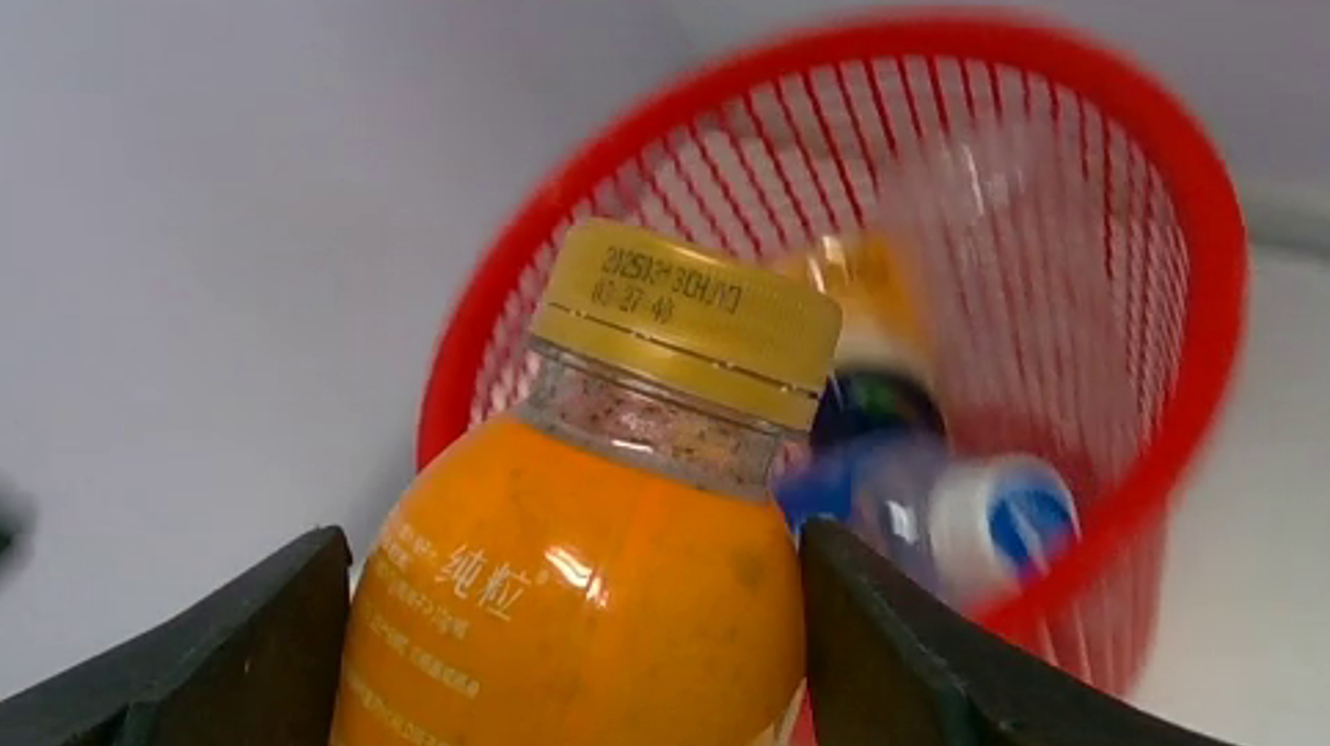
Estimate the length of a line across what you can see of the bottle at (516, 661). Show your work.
True size ≈ 5.6 cm
Edge pixels: (352, 622), (791, 727)
Apparent size = sqrt((791 - 352)^2 + (727 - 622)^2) = 451 px
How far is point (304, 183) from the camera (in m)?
0.589
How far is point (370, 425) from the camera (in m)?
0.671
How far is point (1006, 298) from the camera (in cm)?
37.3
